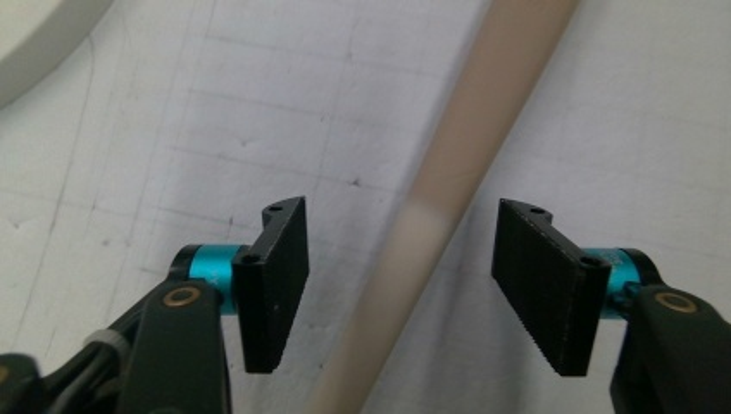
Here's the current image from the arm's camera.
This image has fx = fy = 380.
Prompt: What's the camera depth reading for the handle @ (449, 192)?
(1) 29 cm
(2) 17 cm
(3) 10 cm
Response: (3)

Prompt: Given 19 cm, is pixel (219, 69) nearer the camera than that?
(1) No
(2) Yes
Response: (2)

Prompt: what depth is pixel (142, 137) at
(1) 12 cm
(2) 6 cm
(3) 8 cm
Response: (1)

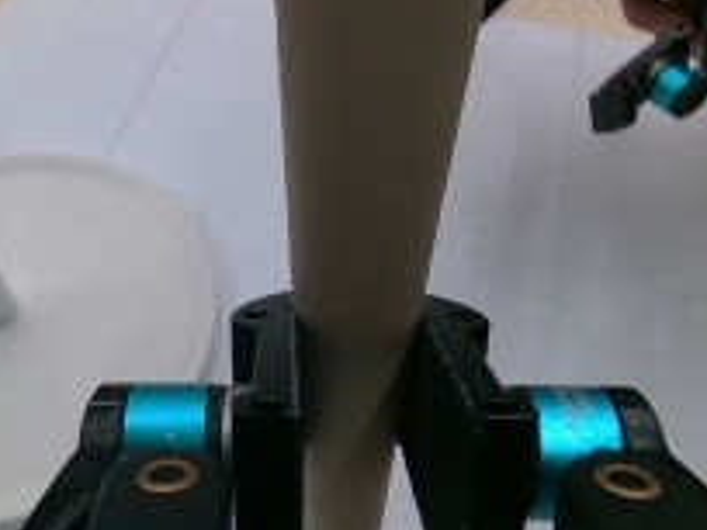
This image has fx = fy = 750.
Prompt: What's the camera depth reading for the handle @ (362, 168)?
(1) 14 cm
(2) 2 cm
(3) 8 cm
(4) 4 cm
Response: (3)

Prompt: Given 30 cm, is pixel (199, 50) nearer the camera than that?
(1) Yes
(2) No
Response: (2)

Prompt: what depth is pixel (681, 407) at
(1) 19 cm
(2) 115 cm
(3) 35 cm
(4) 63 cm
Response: (3)

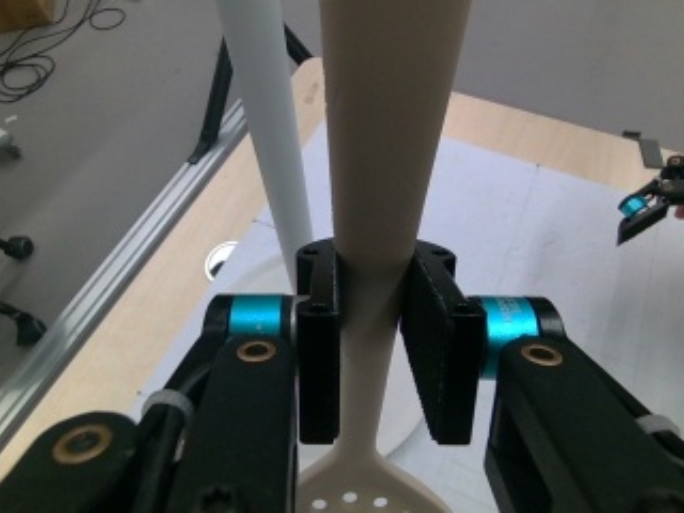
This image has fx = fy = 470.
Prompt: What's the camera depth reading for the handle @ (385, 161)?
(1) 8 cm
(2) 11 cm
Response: (1)

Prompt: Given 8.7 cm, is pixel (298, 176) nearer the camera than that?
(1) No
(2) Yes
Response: (1)

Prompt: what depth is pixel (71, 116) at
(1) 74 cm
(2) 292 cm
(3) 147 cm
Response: (3)

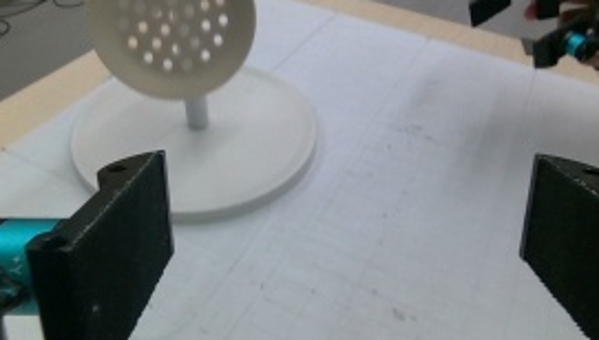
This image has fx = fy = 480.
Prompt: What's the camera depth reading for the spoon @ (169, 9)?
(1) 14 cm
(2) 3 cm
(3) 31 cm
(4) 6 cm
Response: (3)

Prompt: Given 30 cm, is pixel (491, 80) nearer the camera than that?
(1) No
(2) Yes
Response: (1)

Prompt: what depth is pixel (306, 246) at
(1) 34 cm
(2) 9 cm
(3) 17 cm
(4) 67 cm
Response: (1)

